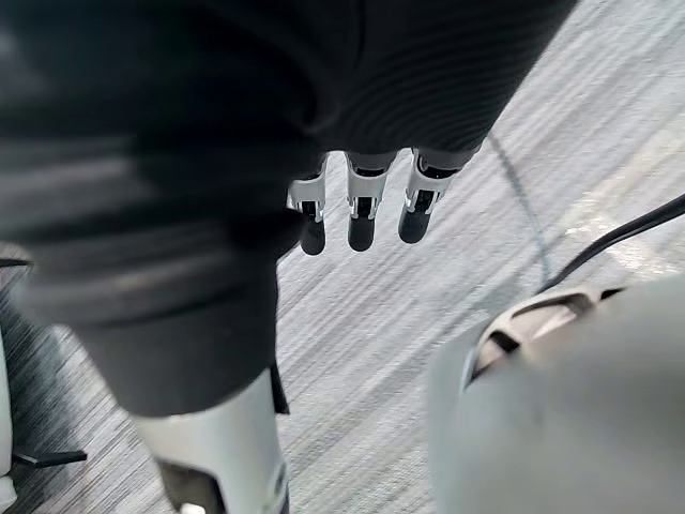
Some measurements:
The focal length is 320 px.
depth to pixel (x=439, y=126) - 65 millimeters.
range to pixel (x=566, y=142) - 513 millimeters.
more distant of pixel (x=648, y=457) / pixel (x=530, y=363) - Pixel (x=530, y=363).
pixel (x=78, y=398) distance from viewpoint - 827 millimeters.
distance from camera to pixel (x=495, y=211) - 534 millimeters.
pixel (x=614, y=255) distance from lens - 465 millimeters.
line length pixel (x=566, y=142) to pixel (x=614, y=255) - 191 millimeters.
